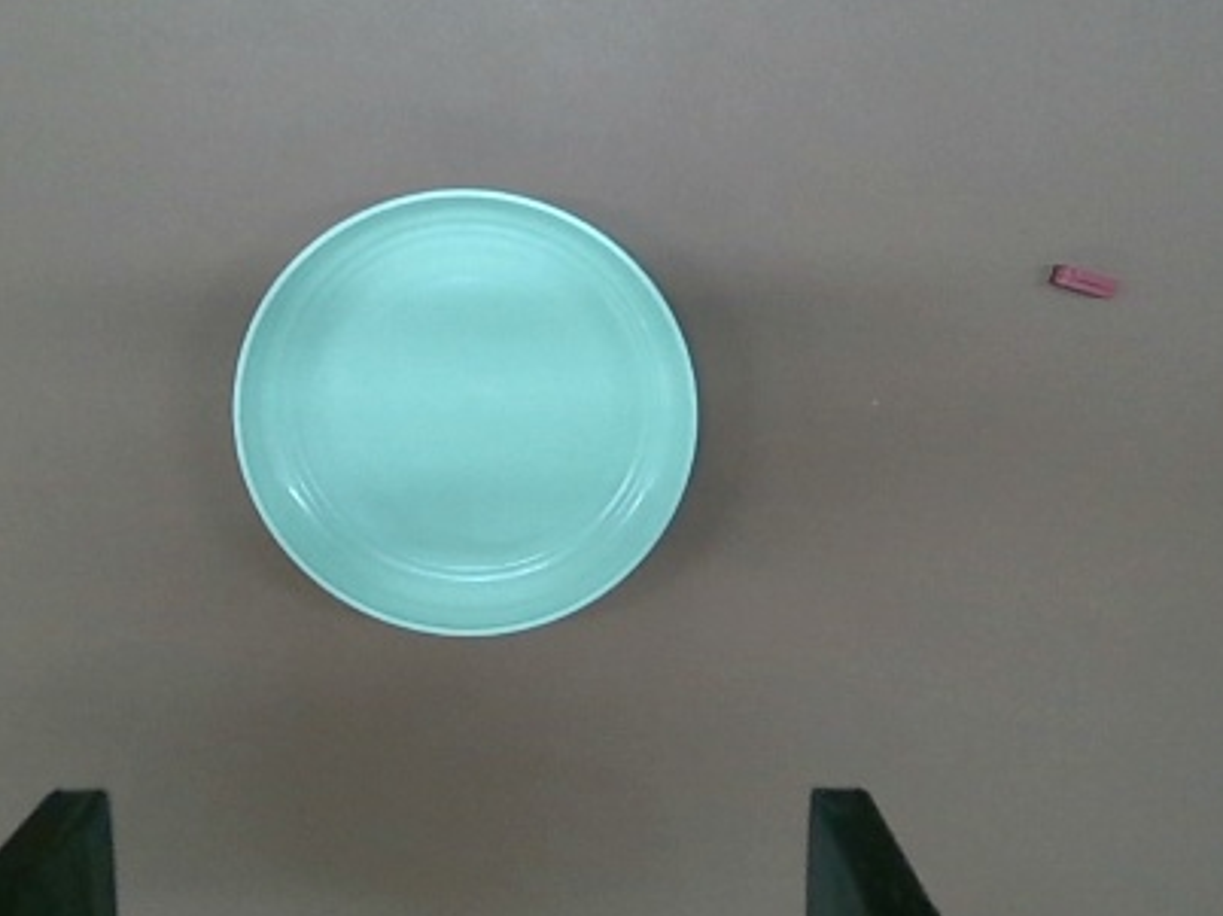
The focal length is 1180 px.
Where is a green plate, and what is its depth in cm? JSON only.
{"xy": [463, 400], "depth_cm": 51.8}
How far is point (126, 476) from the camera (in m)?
0.531
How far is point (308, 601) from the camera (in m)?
0.546
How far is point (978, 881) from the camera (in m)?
0.585
